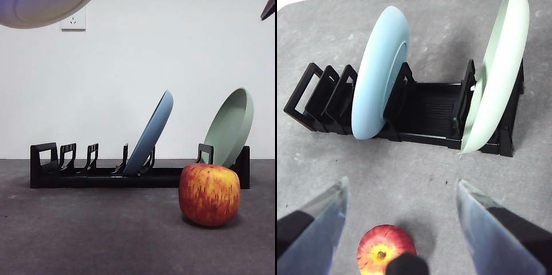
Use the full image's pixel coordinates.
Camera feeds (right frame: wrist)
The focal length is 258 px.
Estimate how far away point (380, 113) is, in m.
0.367
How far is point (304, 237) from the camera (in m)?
0.083
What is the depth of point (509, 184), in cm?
34.1
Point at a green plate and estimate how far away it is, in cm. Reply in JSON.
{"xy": [499, 75], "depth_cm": 22.9}
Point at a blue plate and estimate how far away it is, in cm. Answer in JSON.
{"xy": [378, 86], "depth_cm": 31.5}
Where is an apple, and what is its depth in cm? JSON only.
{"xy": [381, 249], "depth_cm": 31.2}
